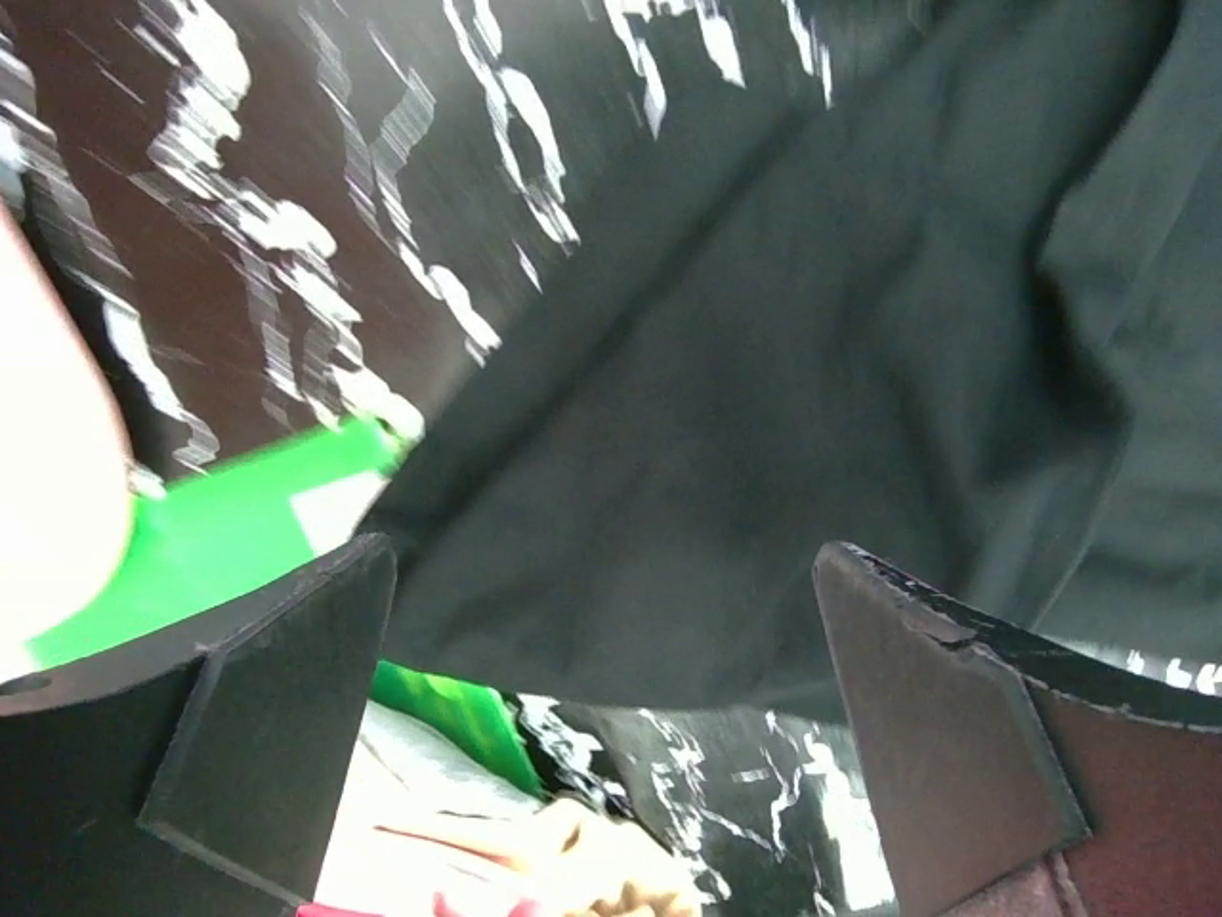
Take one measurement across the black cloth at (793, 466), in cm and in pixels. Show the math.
Actual size: about 23.8 cm
Endpoints: (793, 100), (793, 711)
Apparent size = 711 - 100 = 611 px
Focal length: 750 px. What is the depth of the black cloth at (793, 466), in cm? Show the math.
Distance = focal length * actual size / apparent size = 750 * 23.8 / 611 = 29.2 cm
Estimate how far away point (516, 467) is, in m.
0.30
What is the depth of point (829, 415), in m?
0.28
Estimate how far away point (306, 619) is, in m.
0.11
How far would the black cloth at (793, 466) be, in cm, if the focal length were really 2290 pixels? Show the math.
Distance = focal length * actual size / apparent size = 2290 * 23.8 / 611 = 89.2 cm
